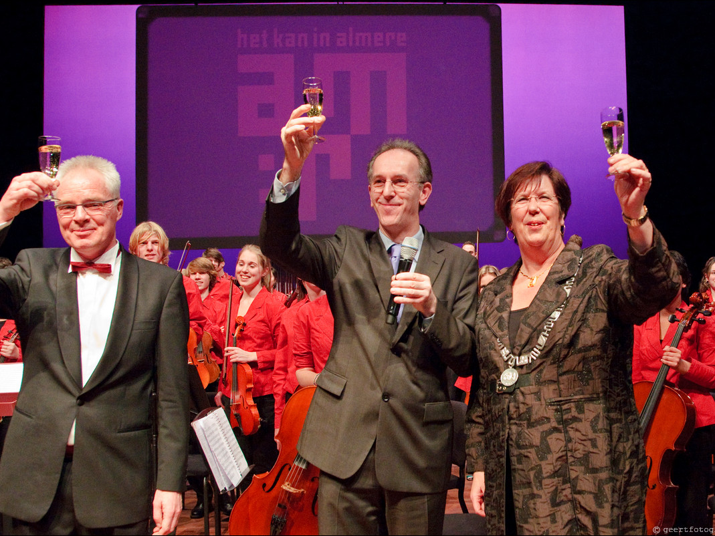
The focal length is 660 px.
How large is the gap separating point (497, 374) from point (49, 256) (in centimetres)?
132

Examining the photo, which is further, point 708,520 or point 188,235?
point 188,235

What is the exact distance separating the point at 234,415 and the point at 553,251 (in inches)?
102

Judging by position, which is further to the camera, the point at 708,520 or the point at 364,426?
the point at 708,520

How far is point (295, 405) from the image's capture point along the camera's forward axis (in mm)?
3015

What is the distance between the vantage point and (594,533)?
66.5 inches

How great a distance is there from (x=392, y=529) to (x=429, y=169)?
109 cm

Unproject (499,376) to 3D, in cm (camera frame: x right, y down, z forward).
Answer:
(41, 31, 187)

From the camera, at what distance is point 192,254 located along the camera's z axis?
645cm

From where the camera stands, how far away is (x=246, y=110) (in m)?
6.36

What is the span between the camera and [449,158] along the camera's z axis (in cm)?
638

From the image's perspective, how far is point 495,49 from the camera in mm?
6439

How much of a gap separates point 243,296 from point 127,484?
2.94m

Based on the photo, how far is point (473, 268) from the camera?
2.07m

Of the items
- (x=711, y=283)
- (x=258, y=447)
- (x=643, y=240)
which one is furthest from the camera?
(x=711, y=283)

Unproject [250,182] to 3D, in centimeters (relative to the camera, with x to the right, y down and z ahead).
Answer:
(-103, -83, 631)

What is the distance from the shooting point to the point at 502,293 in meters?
2.04

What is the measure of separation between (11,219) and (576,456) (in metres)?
1.59

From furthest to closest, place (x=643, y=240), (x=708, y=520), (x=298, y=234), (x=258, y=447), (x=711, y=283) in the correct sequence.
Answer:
(x=711, y=283)
(x=258, y=447)
(x=708, y=520)
(x=298, y=234)
(x=643, y=240)

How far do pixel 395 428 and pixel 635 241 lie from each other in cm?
80

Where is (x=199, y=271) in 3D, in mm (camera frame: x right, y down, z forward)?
(-1259, 24, 5240)

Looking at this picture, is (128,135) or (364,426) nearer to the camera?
(364,426)

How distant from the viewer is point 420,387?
73.3 inches
